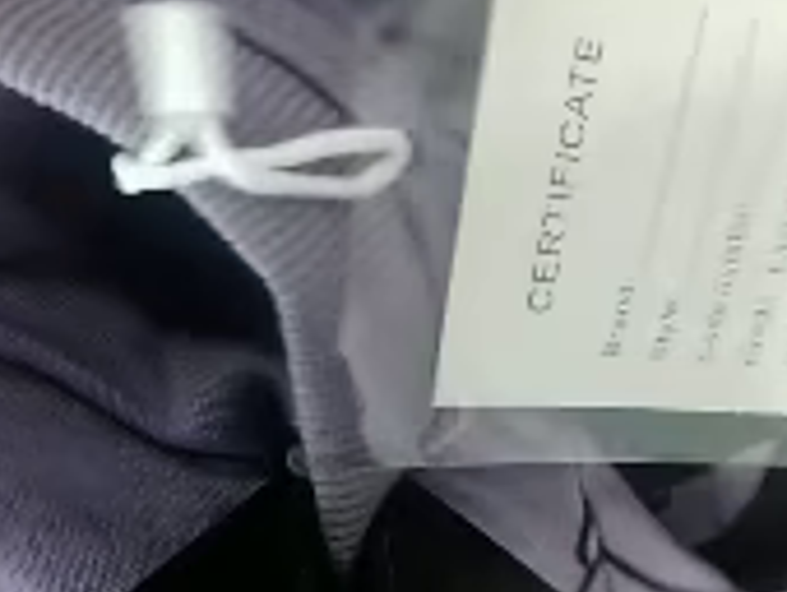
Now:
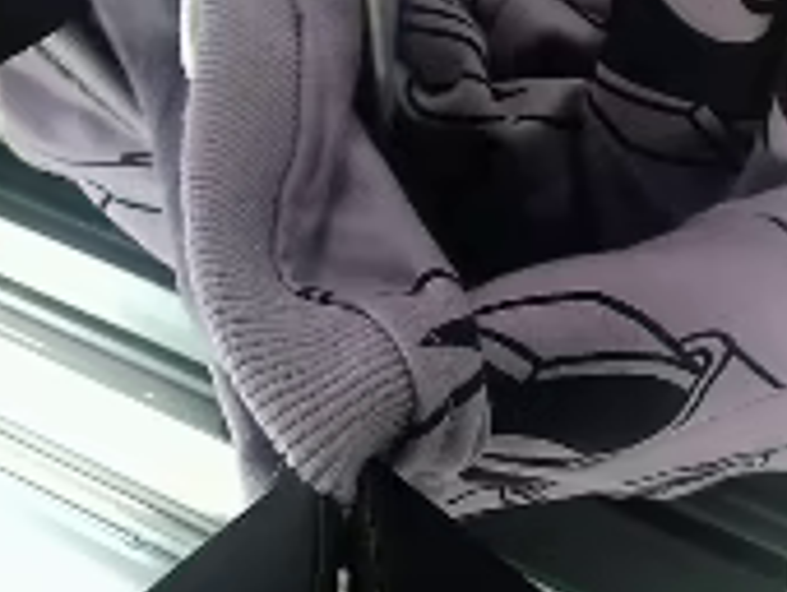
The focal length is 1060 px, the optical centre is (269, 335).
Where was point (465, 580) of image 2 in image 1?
on the gripper
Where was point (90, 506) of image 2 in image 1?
out of view
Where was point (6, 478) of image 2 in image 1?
out of view
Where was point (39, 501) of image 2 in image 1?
out of view
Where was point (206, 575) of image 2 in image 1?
on the gripper
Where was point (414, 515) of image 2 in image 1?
on the gripper
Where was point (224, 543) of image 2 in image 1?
on the gripper
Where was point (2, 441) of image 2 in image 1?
out of view
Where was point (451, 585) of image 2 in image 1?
on the gripper
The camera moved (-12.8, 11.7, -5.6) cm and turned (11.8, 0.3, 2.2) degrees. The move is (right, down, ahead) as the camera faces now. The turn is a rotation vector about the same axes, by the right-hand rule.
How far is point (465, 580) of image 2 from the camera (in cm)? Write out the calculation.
In image 1: it moves with the camera, so can't triangulate
Depth ~ 12.0 cm
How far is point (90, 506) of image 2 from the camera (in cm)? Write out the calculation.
In image 1: out of view, so can't triangulate
Depth ~ 44.5 cm
